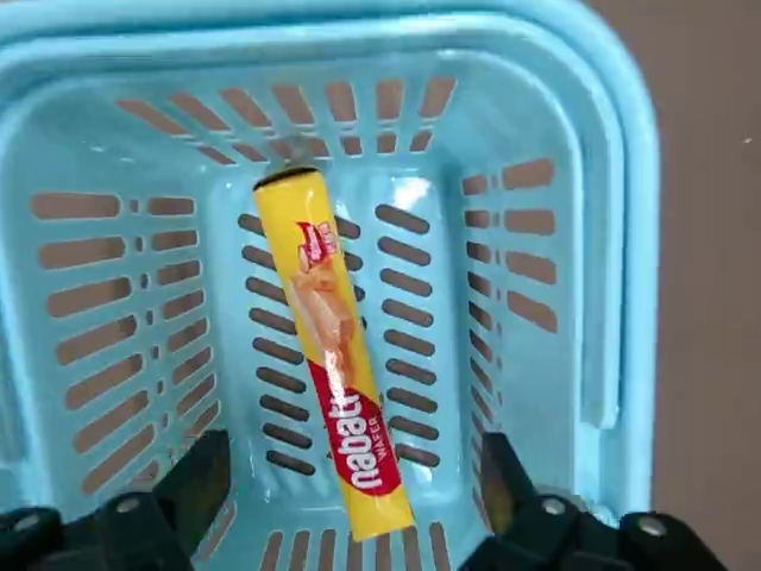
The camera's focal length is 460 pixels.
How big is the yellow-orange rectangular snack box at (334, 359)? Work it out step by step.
True size ≈ 19.7 cm
Endpoints: (285, 172), (380, 533)
Apparent size = sqrt((380 - 285)^2 + (533 - 172)^2) = 373 px
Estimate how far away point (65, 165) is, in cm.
17.7
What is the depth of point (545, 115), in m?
0.158
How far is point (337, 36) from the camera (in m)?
0.132
